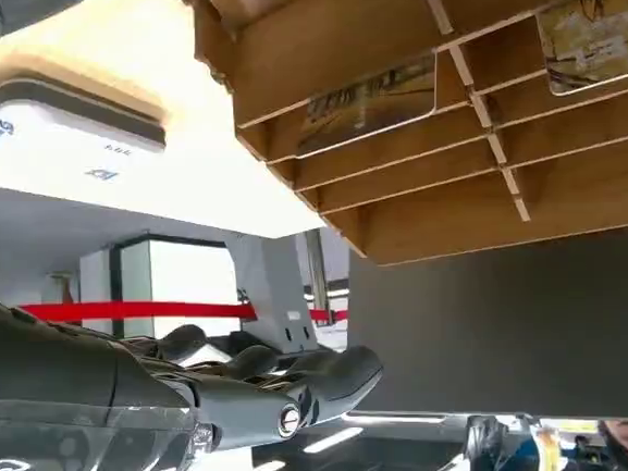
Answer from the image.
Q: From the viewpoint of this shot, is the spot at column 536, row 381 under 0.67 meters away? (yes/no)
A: Yes.
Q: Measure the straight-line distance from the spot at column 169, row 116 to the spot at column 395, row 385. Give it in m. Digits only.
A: 0.265
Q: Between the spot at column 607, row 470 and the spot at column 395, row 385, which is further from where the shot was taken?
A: spot at column 607, row 470
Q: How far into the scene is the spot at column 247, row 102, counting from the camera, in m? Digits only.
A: 0.220
